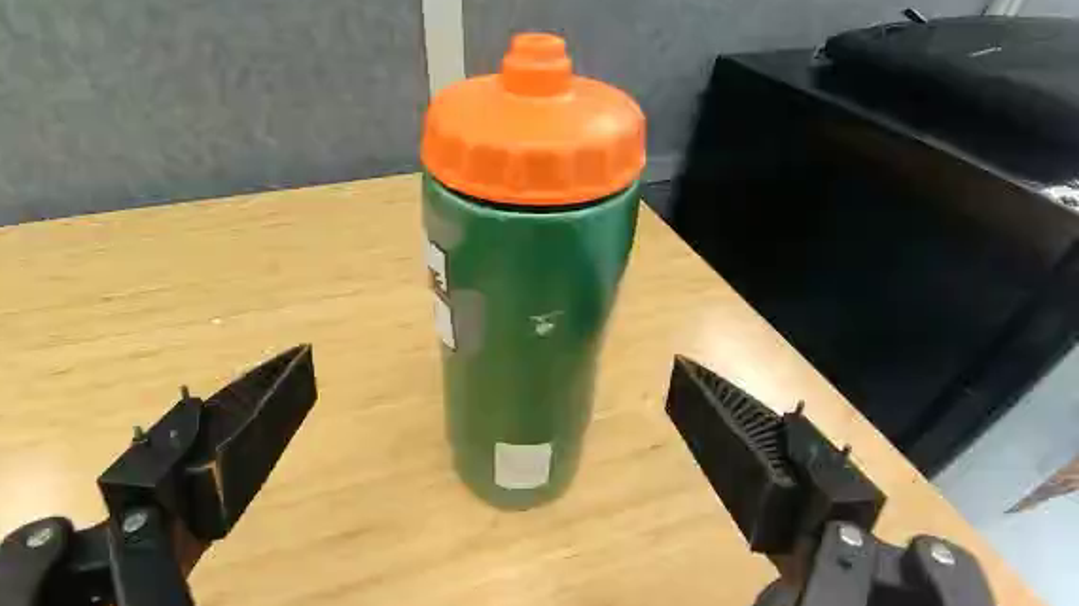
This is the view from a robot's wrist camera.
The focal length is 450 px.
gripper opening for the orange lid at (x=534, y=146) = 6.1 cm
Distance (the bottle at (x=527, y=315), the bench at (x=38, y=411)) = 32.5 cm
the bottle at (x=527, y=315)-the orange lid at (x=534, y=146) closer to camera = the orange lid
